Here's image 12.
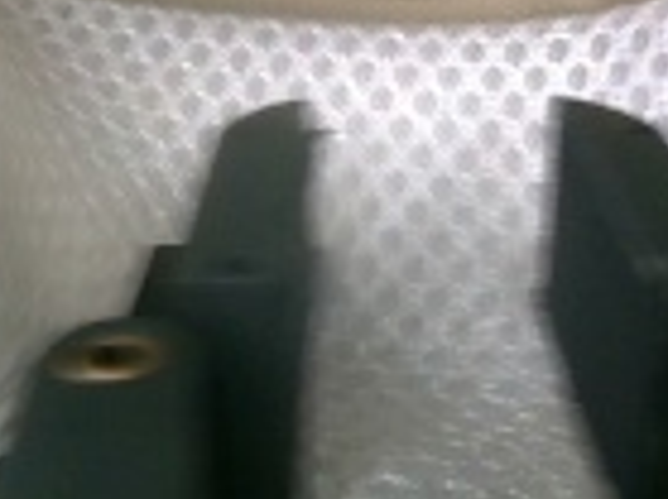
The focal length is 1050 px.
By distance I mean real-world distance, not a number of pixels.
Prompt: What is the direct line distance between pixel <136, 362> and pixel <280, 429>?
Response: ~0.5 inches.

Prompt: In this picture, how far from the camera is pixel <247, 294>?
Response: ~3.0 inches.

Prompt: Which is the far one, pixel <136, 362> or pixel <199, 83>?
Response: Pixel <199, 83>.

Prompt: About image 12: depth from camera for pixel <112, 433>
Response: ~2.5 inches.

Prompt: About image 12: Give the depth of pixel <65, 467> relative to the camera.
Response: ~2.4 inches.

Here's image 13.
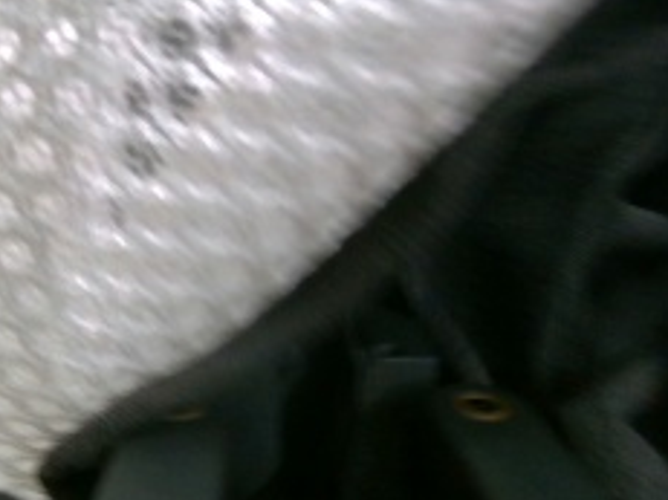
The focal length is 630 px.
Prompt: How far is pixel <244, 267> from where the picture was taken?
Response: ~3.4 inches.

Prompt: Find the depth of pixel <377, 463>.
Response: ~3.6 inches.

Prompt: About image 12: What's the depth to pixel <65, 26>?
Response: ~5.5 inches.

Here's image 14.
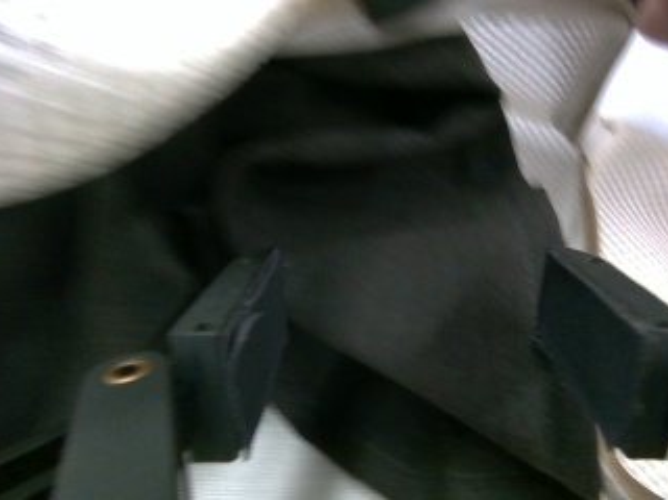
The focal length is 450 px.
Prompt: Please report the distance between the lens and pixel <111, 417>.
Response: ~2.4 inches.

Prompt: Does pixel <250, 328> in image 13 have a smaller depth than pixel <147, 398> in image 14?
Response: No.

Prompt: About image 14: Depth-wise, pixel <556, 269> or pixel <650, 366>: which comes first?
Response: Pixel <650, 366>.

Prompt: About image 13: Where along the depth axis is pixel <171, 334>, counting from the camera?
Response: ~3.4 inches.

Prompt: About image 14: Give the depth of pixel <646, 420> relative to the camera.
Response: ~2.7 inches.

